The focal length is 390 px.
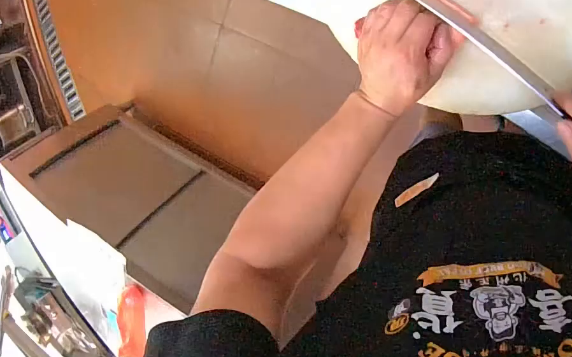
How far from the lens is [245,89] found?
1554 millimetres

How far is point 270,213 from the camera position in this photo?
375mm

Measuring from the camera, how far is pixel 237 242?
36.8cm

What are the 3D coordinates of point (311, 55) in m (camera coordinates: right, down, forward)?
(0.079, -0.435, 1.343)

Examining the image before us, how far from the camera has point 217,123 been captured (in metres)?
1.697

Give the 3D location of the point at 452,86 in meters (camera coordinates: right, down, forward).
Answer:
(0.197, -0.117, 0.439)

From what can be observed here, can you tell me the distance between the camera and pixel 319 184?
1.265 ft

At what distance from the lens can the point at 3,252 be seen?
7.305ft

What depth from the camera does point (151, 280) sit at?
4.449 feet

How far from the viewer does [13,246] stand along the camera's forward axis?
217.1 cm

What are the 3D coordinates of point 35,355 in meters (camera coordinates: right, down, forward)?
(-0.804, 0.495, 0.934)

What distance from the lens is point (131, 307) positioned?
109.6cm
